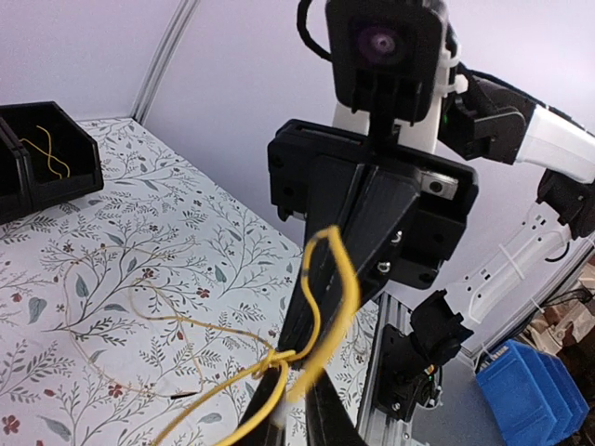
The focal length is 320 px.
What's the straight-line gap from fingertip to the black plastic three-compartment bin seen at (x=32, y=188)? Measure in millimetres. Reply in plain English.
The black plastic three-compartment bin seen at (x=32, y=188) is located 368 millimetres from the end effector's fingertips.
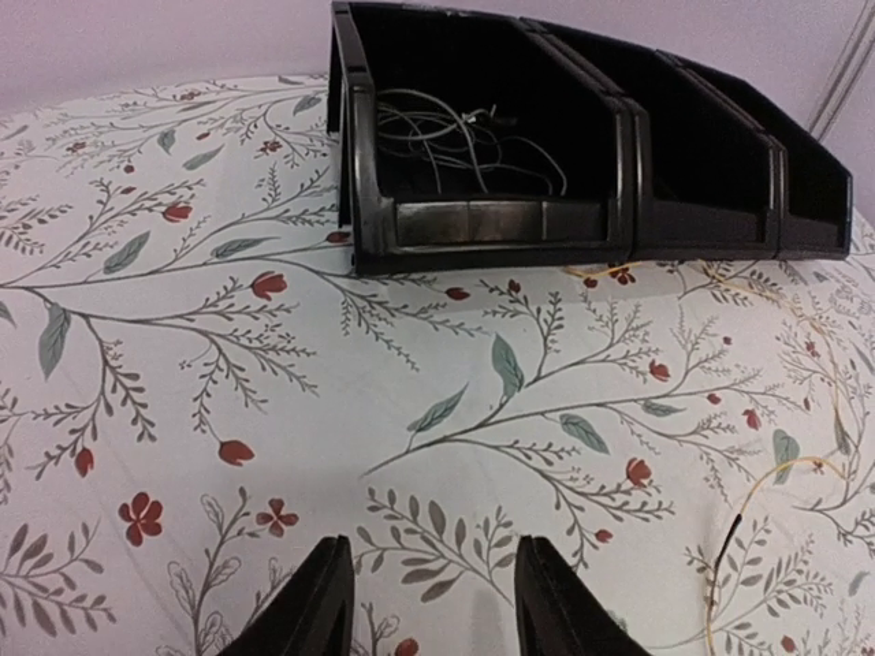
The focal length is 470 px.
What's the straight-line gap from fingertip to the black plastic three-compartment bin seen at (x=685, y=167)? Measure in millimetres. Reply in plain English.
The black plastic three-compartment bin seen at (x=685, y=167) is located 297 millimetres from the end effector's fingertips.
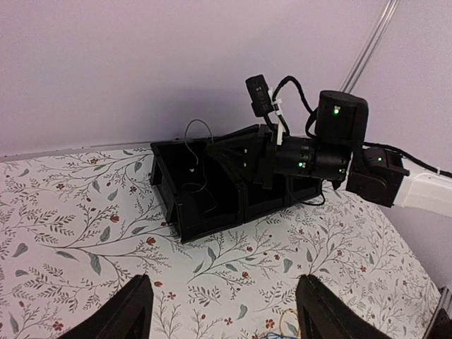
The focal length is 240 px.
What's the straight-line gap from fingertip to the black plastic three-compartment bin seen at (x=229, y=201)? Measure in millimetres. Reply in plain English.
The black plastic three-compartment bin seen at (x=229, y=201) is located 334 millimetres from the end effector's fingertips.
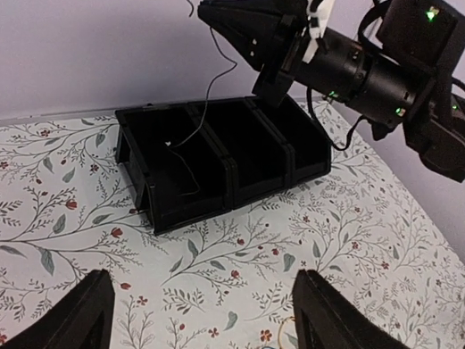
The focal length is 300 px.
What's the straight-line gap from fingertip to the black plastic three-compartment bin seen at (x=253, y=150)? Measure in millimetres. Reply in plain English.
The black plastic three-compartment bin seen at (x=253, y=150) is located 447 millimetres from the end effector's fingertips.
